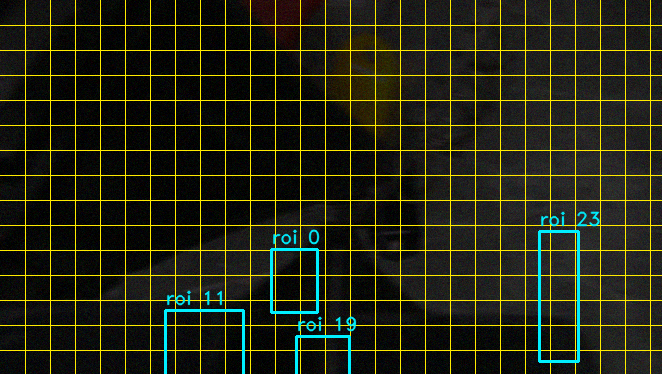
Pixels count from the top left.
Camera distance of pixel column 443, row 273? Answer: 16.4 centimetres
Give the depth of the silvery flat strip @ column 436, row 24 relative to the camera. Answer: 15.2 centimetres
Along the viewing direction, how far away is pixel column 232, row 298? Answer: 18.9 centimetres
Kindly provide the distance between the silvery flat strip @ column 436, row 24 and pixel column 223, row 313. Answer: 14.5 centimetres
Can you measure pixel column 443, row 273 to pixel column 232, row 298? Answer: 9.4 centimetres
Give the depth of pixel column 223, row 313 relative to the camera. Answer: 3.5 centimetres
